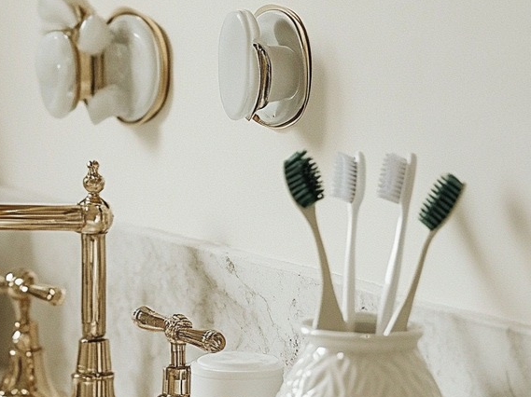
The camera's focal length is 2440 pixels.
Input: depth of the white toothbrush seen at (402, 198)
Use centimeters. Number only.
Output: 127.1
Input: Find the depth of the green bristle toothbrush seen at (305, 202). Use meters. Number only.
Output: 1.276
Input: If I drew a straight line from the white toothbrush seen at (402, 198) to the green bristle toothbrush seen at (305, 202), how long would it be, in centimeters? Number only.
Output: 5.0
